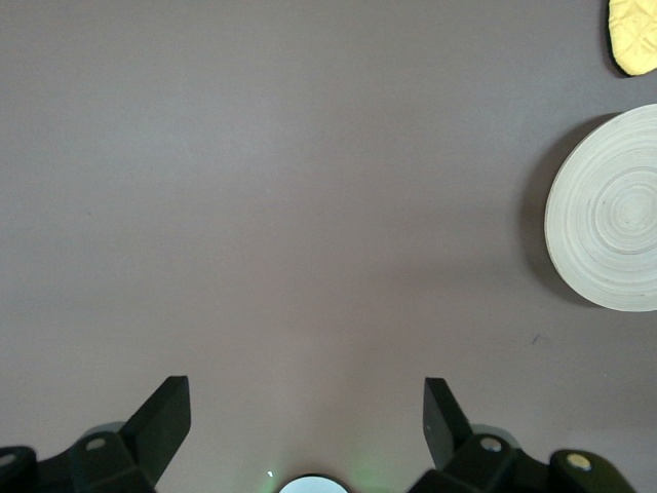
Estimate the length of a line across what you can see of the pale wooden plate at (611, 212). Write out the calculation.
Actual size ≈ 26.6 cm
Edges: (600, 126), (600, 305)
Size in pixels = 305 − 126 = 179 px
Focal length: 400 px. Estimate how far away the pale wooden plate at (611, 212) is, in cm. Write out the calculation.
Distance = focal length × actual size / size in pixels = 400 × 26.6 / 179 = 59.4 cm
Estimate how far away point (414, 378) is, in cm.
67.1
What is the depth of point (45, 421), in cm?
70.1
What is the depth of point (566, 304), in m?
0.641
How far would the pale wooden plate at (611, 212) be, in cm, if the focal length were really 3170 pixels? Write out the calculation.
Distance = focal length × actual size / size in pixels = 3170 × 26.6 / 179 = 471.1 cm
